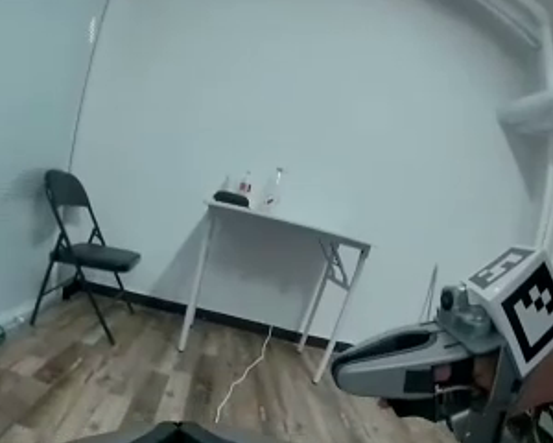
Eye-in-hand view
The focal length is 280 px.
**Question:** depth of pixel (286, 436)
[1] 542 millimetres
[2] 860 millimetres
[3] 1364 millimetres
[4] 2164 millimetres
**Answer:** 2

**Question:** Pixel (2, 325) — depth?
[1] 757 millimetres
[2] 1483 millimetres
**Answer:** 1

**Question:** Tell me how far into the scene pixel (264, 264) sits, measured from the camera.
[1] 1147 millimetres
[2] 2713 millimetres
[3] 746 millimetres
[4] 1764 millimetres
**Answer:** 4

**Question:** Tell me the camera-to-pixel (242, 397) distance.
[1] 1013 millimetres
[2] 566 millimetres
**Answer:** 1

